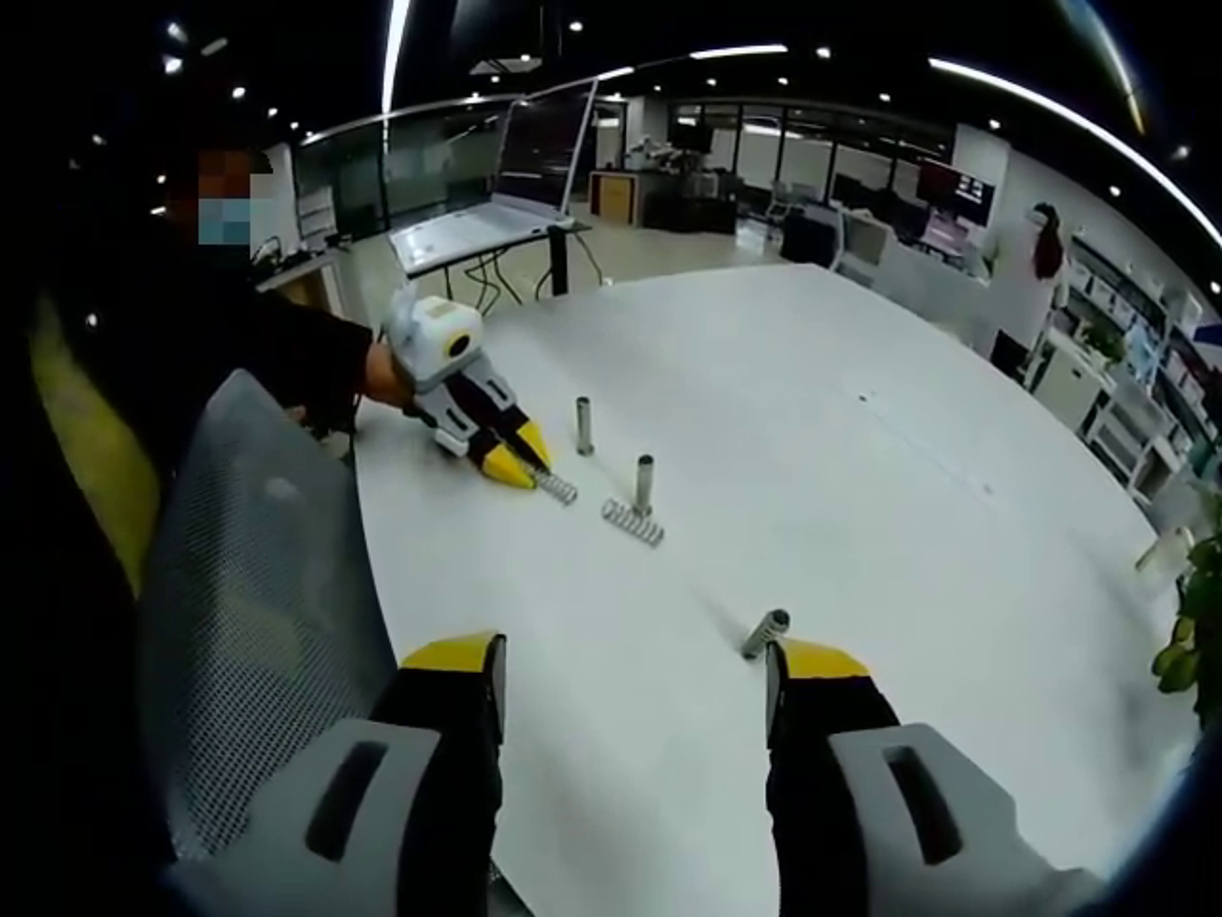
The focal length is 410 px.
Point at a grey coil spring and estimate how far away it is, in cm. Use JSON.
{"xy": [617, 514], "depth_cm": 32.3}
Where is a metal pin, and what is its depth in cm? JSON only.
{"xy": [774, 621], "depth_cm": 20.7}
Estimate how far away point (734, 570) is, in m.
0.295
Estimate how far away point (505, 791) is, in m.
0.174
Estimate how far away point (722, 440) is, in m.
0.403
